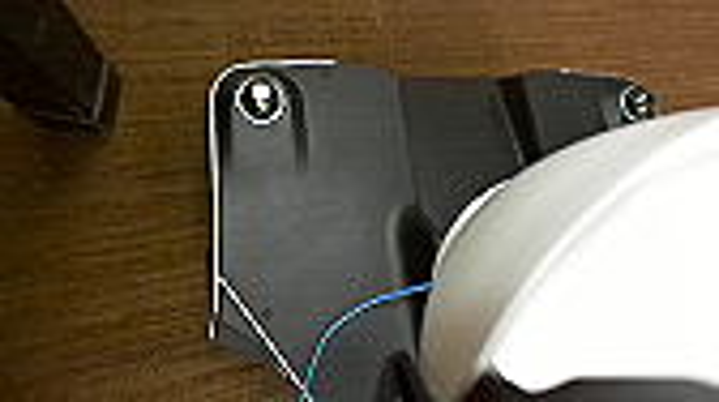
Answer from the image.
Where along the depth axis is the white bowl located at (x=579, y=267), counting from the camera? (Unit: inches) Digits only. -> 5.2
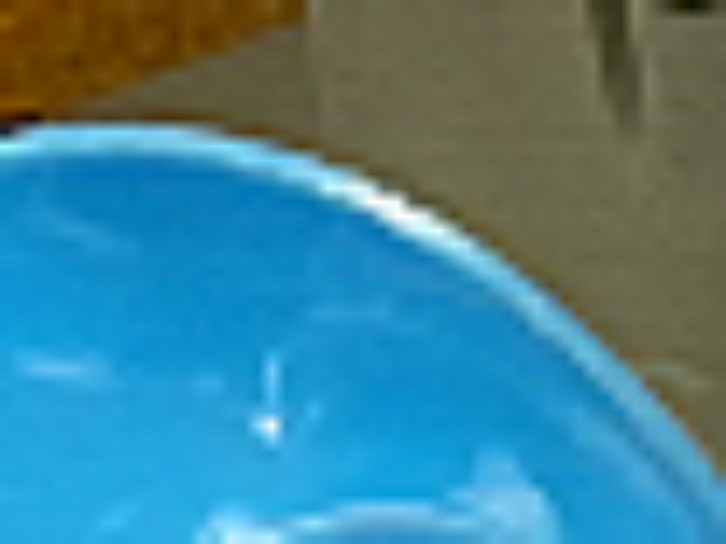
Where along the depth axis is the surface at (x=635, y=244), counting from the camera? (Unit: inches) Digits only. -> 17.8
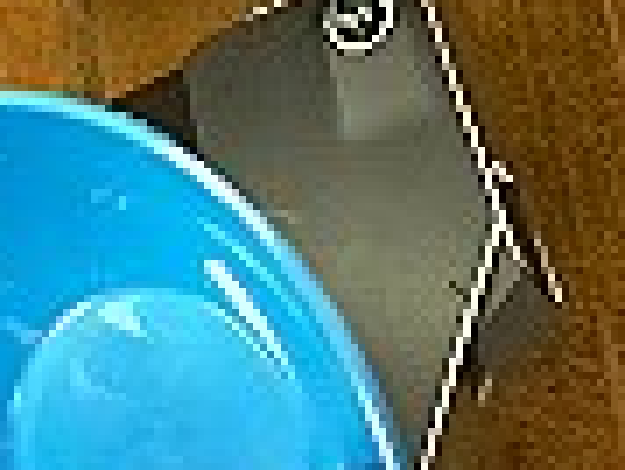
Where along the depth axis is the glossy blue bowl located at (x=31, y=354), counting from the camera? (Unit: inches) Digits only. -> 7.4
